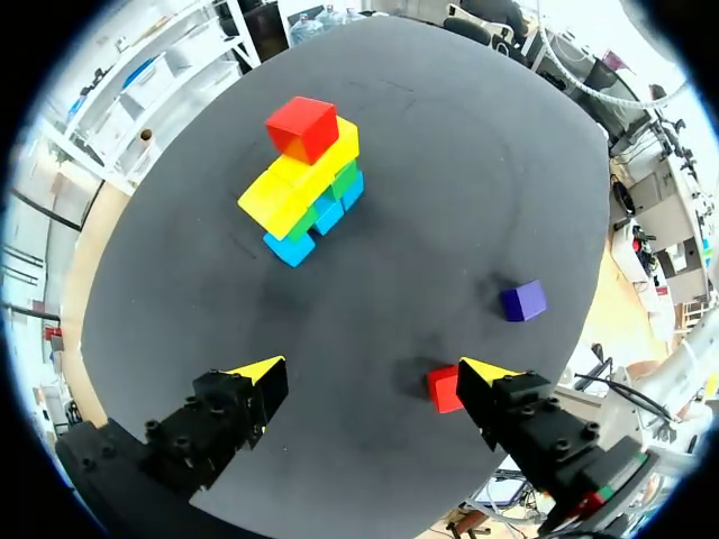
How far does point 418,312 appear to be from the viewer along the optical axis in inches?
7.99

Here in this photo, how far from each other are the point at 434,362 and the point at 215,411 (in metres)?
0.179

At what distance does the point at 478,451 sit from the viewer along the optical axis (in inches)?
6.78

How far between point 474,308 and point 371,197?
14.6 cm

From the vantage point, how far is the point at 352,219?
0.221 m

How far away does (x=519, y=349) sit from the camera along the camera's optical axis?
19.3cm

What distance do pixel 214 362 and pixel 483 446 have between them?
29.0cm

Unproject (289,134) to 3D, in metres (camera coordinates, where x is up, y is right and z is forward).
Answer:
(0.077, -0.045, 0.108)

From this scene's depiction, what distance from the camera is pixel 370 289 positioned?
0.208 metres

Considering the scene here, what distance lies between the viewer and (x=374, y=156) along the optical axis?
0.773 feet

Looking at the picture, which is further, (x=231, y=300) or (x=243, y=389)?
(x=231, y=300)

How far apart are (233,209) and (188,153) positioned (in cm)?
17.8

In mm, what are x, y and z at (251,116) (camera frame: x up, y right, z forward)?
(235, -177, 259)

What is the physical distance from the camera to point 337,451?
17.6cm

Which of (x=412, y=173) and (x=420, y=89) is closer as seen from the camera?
(x=412, y=173)

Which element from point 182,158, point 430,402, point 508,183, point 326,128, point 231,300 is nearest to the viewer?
point 326,128

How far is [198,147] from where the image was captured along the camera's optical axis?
0.826 feet
